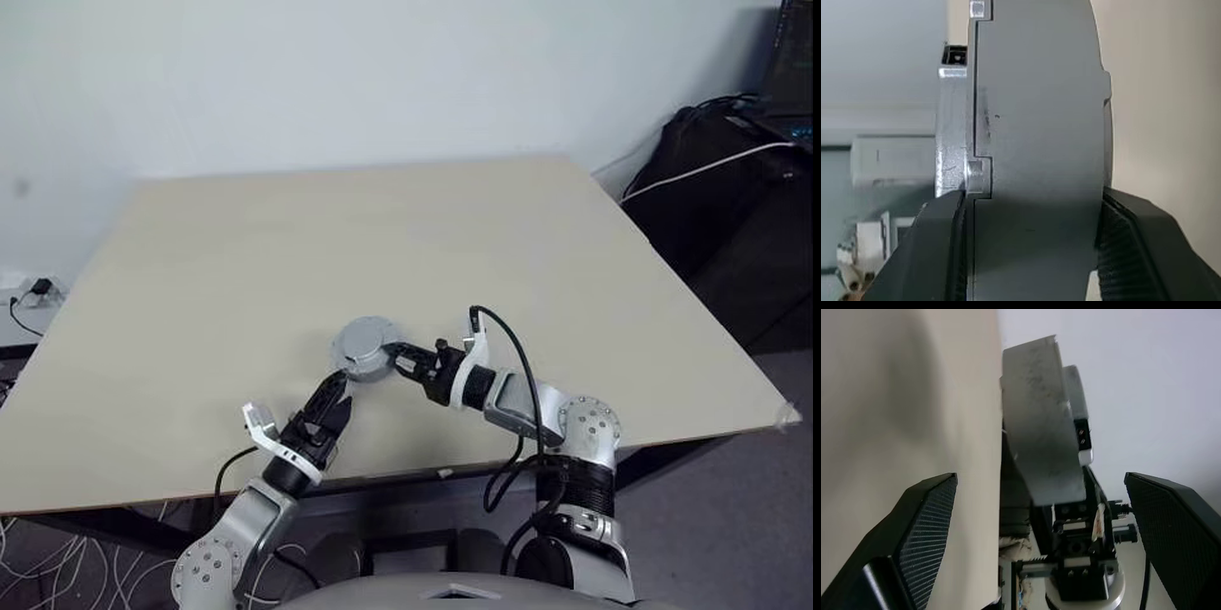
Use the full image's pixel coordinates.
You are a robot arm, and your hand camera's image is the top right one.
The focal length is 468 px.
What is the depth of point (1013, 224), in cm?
9.2
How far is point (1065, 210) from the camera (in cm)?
9.2
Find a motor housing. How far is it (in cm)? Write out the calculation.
Location: (1039, 139)
Endpoints: (937, 152), (1111, 152)
Size in the image = 1111 - 937 = 174 px
Actual size ≈ 3.6 cm
Distance from the camera = focal length · actual size / size in the image = 468 · 3.6 / 174 = 9.7 cm
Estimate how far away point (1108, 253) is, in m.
0.087
